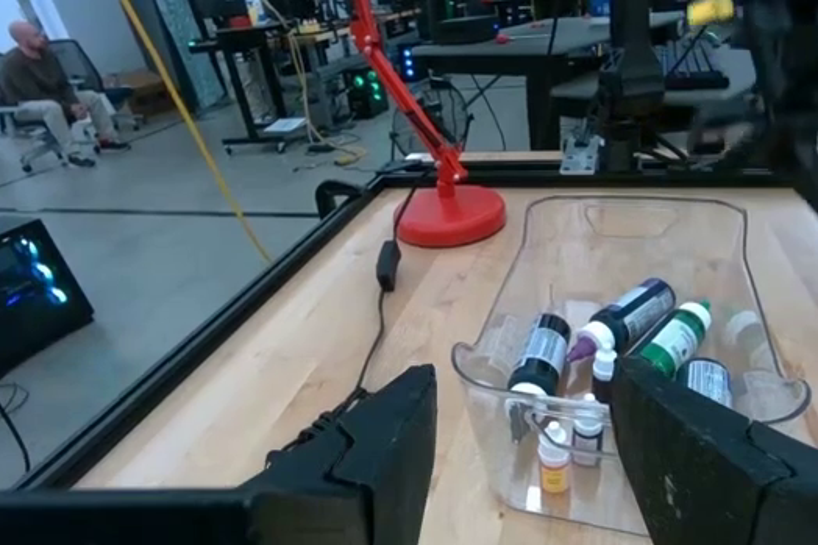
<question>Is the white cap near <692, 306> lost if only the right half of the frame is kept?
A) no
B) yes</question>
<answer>A) no</answer>
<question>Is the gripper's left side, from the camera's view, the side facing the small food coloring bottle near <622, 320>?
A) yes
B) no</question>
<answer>B) no</answer>
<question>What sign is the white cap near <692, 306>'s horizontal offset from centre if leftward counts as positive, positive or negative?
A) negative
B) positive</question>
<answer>A) negative</answer>
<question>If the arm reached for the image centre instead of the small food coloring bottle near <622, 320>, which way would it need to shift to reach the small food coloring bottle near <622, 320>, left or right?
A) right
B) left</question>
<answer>A) right</answer>
